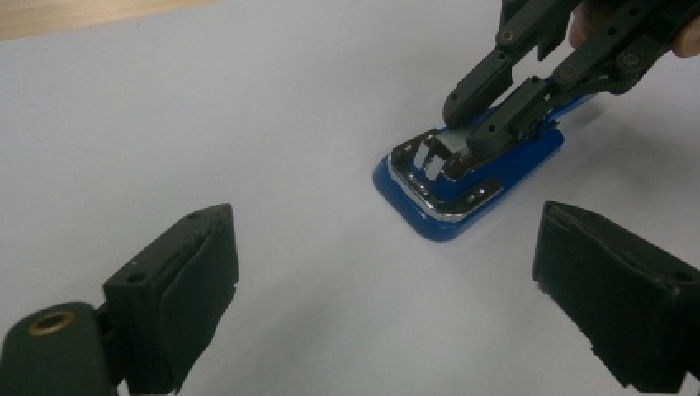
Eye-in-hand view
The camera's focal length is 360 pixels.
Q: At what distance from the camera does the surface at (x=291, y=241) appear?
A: 6.6 inches.
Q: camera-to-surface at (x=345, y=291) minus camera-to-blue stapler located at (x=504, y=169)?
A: -1.8 inches.
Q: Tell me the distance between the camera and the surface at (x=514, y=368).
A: 5.9 inches.
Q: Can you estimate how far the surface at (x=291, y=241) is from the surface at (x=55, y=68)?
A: 7.2 inches.
